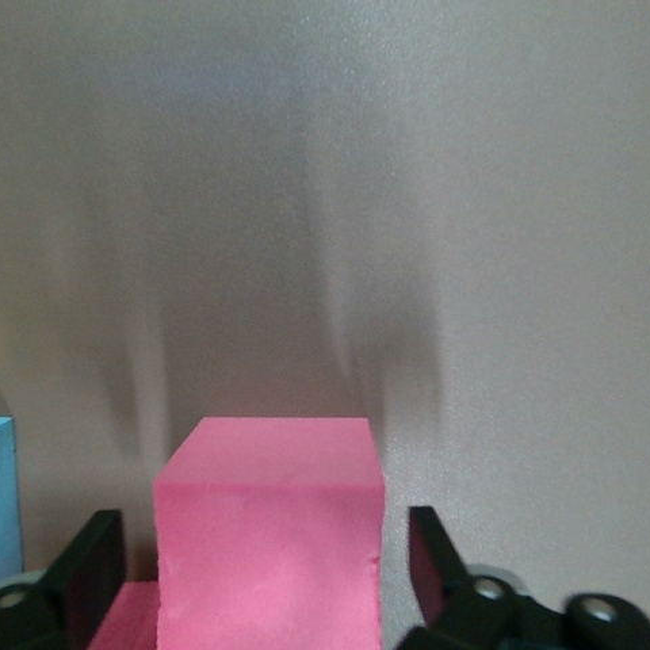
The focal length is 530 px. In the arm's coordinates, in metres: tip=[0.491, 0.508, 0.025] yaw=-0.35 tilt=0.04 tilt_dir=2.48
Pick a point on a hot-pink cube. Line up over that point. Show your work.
Hot-pink cube: at (268, 520)
Going straight down, the gripper lands at: (266, 517)
Offset right in the image: about 0.004 m
Offset up in the image: about 0.015 m
Image right, in the arm's axes = (cos(yaw), sin(yaw)) = (cos(-0.35), sin(-0.35)) = (0.939, -0.343)
Image up, in the arm's axes = (-sin(yaw), cos(yaw)) = (0.343, 0.939)
Move = offset right * image right + offset up * image up = 0.004 * (0.939, -0.343) + 0.015 * (0.343, 0.939) = (0.009, 0.013) m
Goal = tip + move = (0.491, 0.508) + (0.009, 0.013) = (0.500, 0.521) m
Distance to move = sqrt(0.009^2 + 0.013^2) = 0.016 m
Lined up already (within 0.02 m)? 0.016 < 0.02, so yes
